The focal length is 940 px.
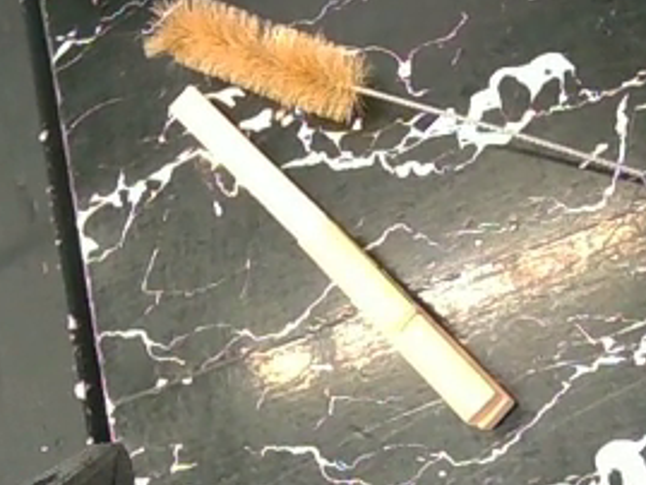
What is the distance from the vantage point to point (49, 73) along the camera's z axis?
1.401ft

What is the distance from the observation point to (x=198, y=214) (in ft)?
1.196

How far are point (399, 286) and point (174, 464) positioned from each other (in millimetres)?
105

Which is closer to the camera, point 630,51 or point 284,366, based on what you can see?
point 630,51

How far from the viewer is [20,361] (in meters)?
0.383

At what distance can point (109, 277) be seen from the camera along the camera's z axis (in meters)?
0.377

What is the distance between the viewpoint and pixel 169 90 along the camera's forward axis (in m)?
0.388

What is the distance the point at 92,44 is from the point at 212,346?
15.0 centimetres

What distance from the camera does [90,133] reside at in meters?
0.402

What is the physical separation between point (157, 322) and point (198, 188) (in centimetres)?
5.3

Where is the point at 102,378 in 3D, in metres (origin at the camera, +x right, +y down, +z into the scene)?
(-0.084, 0.052, 0.365)

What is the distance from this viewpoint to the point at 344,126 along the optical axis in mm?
345

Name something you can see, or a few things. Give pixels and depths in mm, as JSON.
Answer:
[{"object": "brown brush", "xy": [255, 54], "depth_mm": 351}, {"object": "pale wooden stick", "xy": [344, 262], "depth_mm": 312}]

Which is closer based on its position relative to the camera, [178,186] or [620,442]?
[620,442]

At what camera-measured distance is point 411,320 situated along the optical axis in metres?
0.293

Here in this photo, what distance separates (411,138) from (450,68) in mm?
27

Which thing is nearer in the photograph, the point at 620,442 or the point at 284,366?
the point at 620,442

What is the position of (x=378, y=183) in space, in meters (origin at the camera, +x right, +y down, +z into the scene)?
(0.020, -0.020, 0.332)
